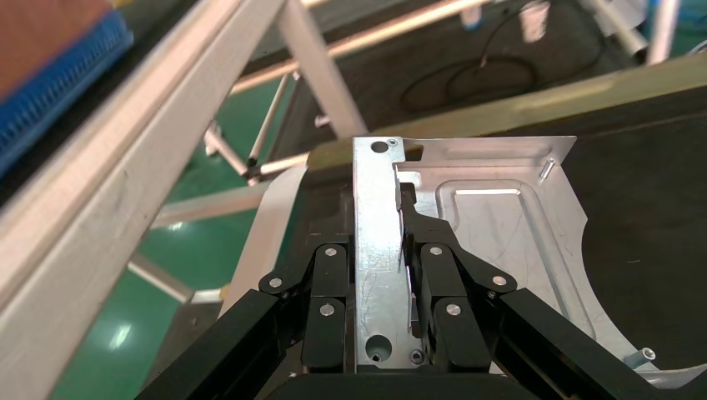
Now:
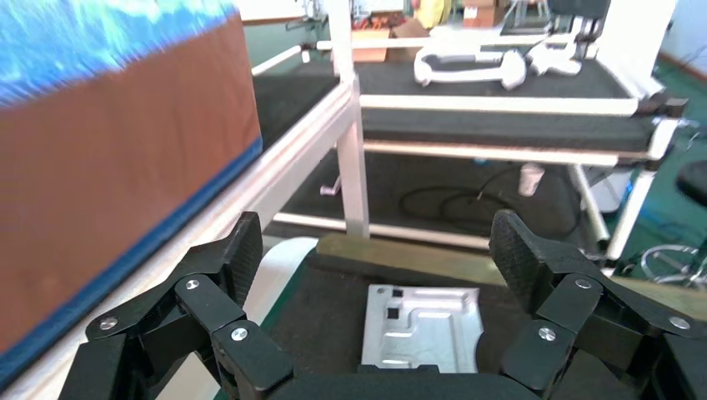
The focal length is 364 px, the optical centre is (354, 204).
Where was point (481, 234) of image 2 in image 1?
[498, 97]
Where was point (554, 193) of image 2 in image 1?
[566, 25]
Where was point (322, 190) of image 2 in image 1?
[317, 122]
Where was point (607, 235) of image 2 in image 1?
[643, 45]
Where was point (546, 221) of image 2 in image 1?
[566, 59]
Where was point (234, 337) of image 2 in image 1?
on the gripper
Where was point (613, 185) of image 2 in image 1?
out of view
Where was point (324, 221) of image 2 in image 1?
hidden
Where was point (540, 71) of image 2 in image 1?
out of view
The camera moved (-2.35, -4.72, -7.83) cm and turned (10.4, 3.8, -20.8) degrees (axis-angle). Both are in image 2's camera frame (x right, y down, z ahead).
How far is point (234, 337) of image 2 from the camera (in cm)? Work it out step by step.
In image 1: it moves with the camera, so can't triangulate
Depth by eye ≈ 8.4 cm
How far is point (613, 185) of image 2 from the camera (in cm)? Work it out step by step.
In image 1: out of view, so can't triangulate
Depth by eye ≈ 125.0 cm
